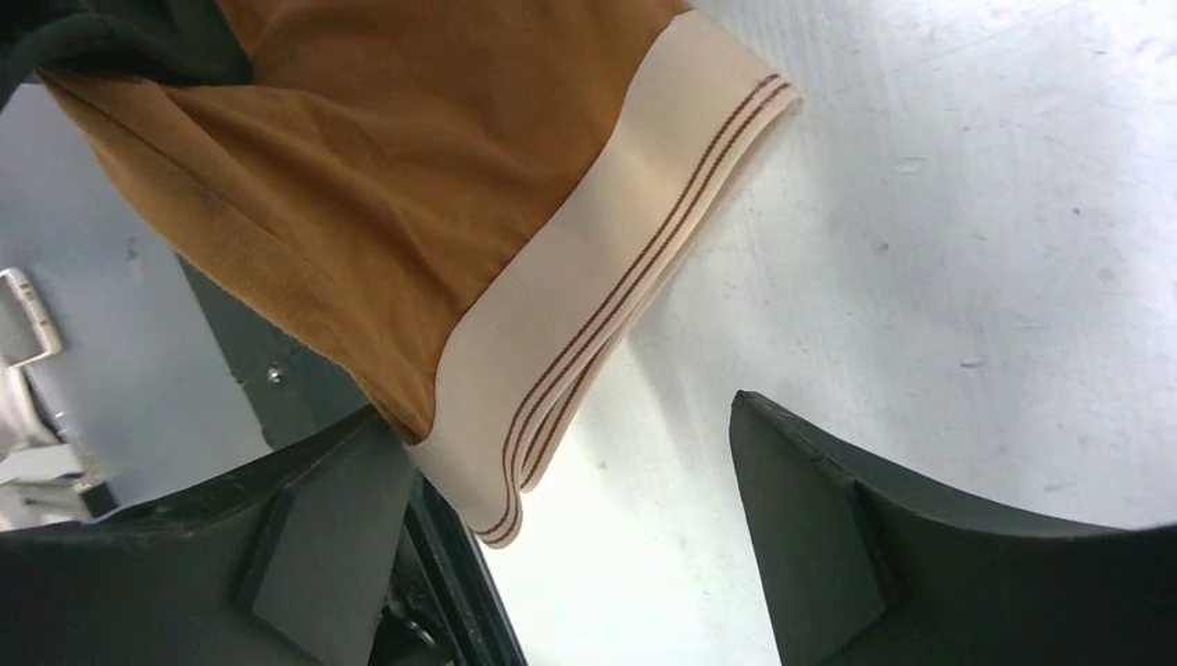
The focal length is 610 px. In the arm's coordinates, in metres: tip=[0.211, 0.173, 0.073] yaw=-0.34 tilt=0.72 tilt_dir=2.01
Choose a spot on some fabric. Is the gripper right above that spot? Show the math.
Fabric: pixel (443, 193)
Where the gripper would land: (673, 326)
Error right in the image ≈ -0.045 m
Error up in the image ≈ 0.048 m
Image right, in the arm's axes = (cos(yaw), sin(yaw)) = (cos(-0.34), sin(-0.34)) = (0.943, -0.333)
Image up, in the arm's axes = (-sin(yaw), cos(yaw)) = (0.333, 0.943)
Move = error right * image right + error up * image up = -0.045 * (0.943, -0.333) + 0.048 * (0.333, 0.943) = (-0.026, 0.060) m
New position = tip + move = (0.211, 0.173) + (-0.026, 0.060) = (0.185, 0.233) m
Distance to move = sqrt((-0.026)^2 + 0.060^2) = 0.065 m
Lined up (within 0.02 m)? 0.065 >= 0.02, so no
